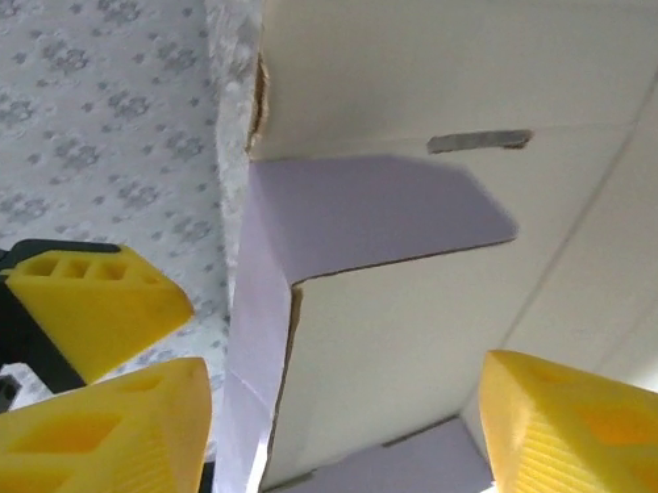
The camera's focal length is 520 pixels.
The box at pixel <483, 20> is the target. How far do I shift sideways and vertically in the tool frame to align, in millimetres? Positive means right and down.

33, -56

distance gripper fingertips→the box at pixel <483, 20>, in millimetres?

85

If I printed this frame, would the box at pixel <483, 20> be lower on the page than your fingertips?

no

